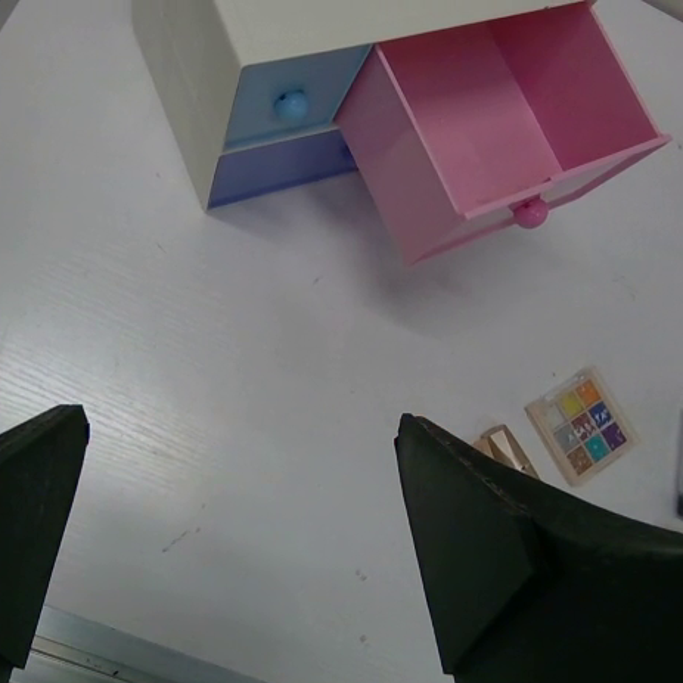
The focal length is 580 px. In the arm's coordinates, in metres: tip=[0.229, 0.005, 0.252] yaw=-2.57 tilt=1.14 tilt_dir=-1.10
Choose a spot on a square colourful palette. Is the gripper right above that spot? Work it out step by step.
Square colourful palette: at (580, 424)
Spot straight below the gripper: (172, 472)
Gap right in the picture ≈ 0.314 m
Gap up in the picture ≈ 0.043 m
Picture right, in the arm's axes = (cos(yaw), sin(yaw)) = (cos(-2.57), sin(-2.57)) = (-0.841, -0.541)
Picture up, in the arm's axes = (-sin(yaw), cos(yaw)) = (0.541, -0.841)
Move = gap right · picture right + gap up · picture up = 0.314 · (-0.841, -0.541) + 0.043 · (0.541, -0.841) = (-0.241, -0.206) m
Target = tip + move = (0.229, 0.005) + (-0.241, -0.206) = (-0.012, -0.201) m
Distance to move = √((-0.241)² + (-0.206)²) = 0.317 m
Lined up (within 0.02 m)? 0.317 ≥ 0.02, so no
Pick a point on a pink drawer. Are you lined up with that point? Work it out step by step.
Pink drawer: at (483, 126)
Spot straight below the gripper: (172, 472)
Gap right in the picture ≈ 0.189 m
Gap up in the picture ≈ 0.226 m
Picture right, in the arm's axes = (cos(yaw), sin(yaw)) = (cos(-2.57), sin(-2.57)) = (-0.841, -0.541)
Picture up, in the arm's axes = (-sin(yaw), cos(yaw)) = (0.541, -0.841)
Move = gap right · picture right + gap up · picture up = 0.189 · (-0.841, -0.541) + 0.226 · (0.541, -0.841) = (-0.037, -0.292) m
Target = tip + move = (0.229, 0.005) + (-0.037, -0.292) = (0.192, -0.287) m
Distance to move = √((-0.037)² + (-0.292)²) = 0.294 m
Lined up (within 0.02 m)? 0.294 ≥ 0.02, so no
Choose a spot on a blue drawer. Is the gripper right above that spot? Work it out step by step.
Blue drawer: at (279, 165)
Spot straight below the gripper: (172, 472)
Gap right in the picture ≈ 0.060 m
Gap up in the picture ≈ 0.206 m
Picture right, in the arm's axes = (cos(yaw), sin(yaw)) = (cos(-2.57), sin(-2.57)) = (-0.841, -0.541)
Picture up, in the arm's axes = (-sin(yaw), cos(yaw)) = (0.541, -0.841)
Move = gap right · picture right + gap up · picture up = 0.060 · (-0.841, -0.541) + 0.206 · (0.541, -0.841) = (0.061, -0.206) m
Target = tip + move = (0.229, 0.005) + (0.061, -0.206) = (0.290, -0.201) m
Distance to move = √(0.061² + (-0.206)²) = 0.215 m
Lined up (within 0.02 m)? 0.215 ≥ 0.02, so no
